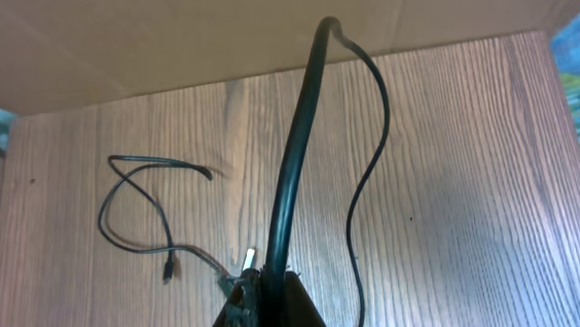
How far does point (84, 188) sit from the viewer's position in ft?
1.58

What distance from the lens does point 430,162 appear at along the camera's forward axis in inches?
16.43

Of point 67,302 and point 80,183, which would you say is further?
point 80,183

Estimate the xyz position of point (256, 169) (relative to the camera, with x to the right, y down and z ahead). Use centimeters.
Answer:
(-4.6, 0.8, 45.0)

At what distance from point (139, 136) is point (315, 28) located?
0.30 m

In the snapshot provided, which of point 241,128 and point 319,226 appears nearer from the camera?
point 319,226

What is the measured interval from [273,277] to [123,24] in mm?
359

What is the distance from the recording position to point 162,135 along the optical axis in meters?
0.48

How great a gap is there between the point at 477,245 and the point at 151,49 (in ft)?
1.46

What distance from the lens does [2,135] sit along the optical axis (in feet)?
1.71

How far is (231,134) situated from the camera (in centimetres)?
46.7

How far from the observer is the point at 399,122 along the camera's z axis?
43.5 centimetres

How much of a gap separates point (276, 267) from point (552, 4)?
1.559ft

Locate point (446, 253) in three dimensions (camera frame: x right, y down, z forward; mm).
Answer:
(181, 105, 391)

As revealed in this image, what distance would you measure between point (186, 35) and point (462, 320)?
444mm

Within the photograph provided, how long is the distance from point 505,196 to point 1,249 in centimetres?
69.8

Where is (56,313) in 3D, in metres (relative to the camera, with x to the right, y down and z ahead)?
(-0.325, 0.208, 0.446)

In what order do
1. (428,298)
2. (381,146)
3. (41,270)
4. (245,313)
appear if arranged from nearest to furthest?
(245,313), (428,298), (381,146), (41,270)

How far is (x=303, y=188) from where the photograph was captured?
43.4cm

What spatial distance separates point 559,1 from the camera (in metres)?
0.38

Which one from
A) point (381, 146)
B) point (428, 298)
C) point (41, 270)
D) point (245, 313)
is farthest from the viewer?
point (41, 270)

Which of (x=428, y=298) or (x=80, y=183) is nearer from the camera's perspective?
(x=428, y=298)

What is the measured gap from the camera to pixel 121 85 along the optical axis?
467 millimetres
